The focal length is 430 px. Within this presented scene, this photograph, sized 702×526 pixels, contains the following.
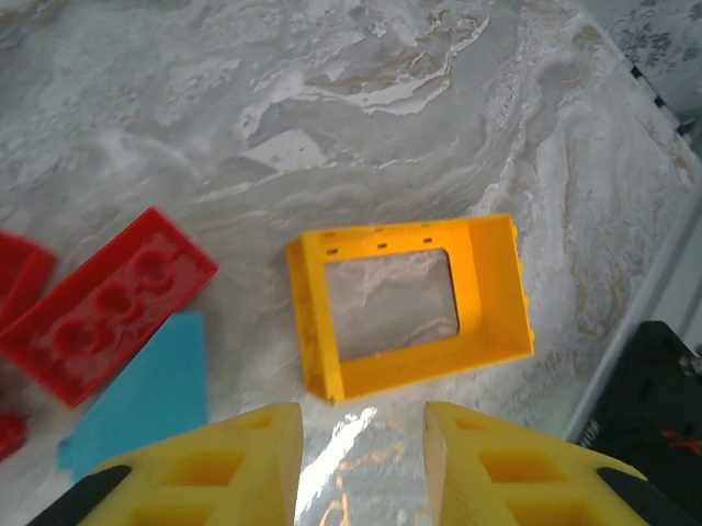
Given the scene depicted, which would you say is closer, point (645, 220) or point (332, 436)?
point (332, 436)

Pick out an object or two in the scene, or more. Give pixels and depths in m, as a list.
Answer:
- marbled table (362, 99): 0.214 m
- red studded brick (104, 307): 0.142 m

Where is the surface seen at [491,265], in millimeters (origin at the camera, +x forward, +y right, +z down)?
(206, 65, 1)

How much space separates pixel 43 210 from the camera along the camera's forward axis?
0.518 feet

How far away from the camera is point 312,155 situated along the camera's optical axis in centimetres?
20.0

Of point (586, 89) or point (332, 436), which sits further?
point (586, 89)

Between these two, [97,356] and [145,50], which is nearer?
[97,356]

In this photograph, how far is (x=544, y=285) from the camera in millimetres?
237

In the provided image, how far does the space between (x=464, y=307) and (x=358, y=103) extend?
11.4 centimetres

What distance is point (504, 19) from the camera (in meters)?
0.26

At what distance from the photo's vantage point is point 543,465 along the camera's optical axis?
0.219 feet

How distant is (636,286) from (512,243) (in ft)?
0.42

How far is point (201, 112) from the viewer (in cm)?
18.4

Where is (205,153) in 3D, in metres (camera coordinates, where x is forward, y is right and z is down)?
(0.182, -0.064, -0.047)

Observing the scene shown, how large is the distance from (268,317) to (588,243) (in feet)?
0.63

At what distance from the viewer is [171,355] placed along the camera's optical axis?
0.450ft

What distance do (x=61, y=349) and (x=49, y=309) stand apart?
13 mm

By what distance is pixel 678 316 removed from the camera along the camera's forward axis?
273mm
